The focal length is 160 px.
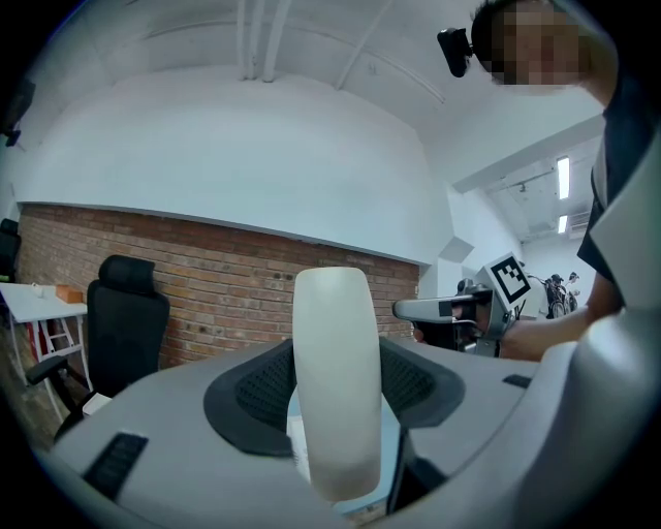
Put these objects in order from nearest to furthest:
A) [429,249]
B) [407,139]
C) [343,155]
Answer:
[343,155]
[429,249]
[407,139]

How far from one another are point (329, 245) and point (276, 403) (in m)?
0.960

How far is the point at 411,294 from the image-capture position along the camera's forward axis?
47.84 inches

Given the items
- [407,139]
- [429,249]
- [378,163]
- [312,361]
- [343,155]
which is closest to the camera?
[312,361]

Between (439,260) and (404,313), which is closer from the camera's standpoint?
(404,313)

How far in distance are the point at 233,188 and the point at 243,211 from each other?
0.146 metres

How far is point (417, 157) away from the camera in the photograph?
4.263ft

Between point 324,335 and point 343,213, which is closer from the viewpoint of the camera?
point 324,335

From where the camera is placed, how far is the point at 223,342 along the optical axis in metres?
0.706

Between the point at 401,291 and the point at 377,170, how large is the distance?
0.958 meters

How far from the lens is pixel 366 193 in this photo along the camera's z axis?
982 millimetres

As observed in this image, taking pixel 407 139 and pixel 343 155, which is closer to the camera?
pixel 343 155

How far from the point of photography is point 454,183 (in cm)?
108.1

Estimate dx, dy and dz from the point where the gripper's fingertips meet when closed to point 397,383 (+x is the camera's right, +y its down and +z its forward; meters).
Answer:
(0.025, 0.008, -0.046)

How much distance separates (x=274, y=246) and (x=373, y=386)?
89.7 centimetres

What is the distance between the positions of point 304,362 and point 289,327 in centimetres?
86.8

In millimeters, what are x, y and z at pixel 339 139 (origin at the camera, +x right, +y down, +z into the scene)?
(48, -908, 966)

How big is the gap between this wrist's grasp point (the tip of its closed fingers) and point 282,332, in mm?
855

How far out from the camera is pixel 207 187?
0.639 metres

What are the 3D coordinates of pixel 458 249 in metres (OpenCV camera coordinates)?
(1.036, -0.118, 1.085)

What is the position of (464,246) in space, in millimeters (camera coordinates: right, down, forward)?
(1094, -145, 1069)

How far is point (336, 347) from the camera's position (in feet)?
0.255

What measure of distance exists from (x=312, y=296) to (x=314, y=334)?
22mm

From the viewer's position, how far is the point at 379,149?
1.102 metres

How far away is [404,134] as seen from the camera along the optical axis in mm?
1296

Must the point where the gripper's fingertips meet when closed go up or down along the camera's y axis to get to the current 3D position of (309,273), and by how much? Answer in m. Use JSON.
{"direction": "up", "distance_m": 0.047}

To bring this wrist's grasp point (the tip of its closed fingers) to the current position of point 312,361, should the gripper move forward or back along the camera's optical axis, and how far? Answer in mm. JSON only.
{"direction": "back", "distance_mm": 32}
